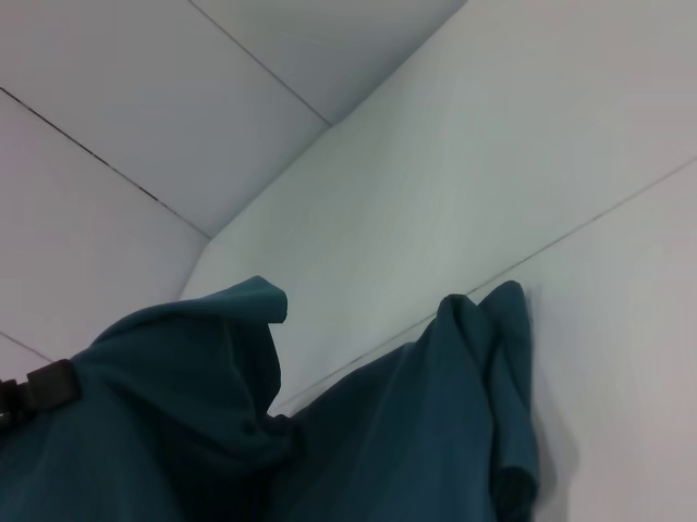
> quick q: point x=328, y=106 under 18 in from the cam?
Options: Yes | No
No
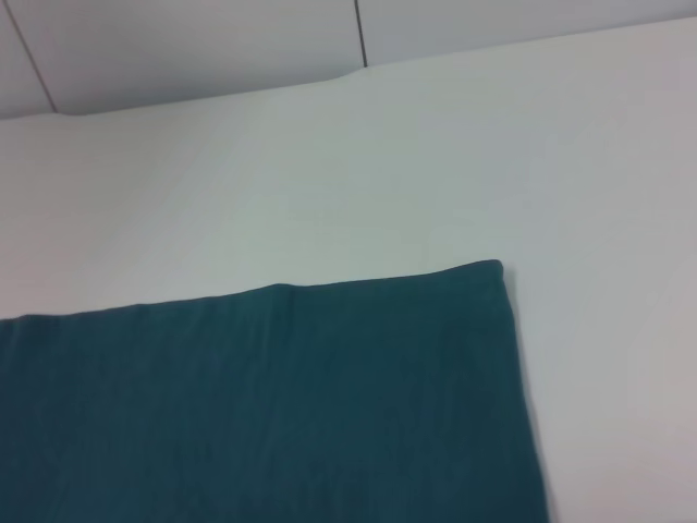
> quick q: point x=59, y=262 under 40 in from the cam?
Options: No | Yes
Yes
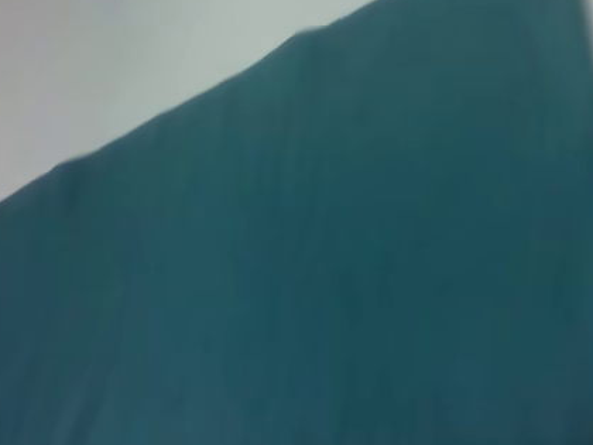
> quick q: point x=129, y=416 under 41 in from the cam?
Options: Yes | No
Yes
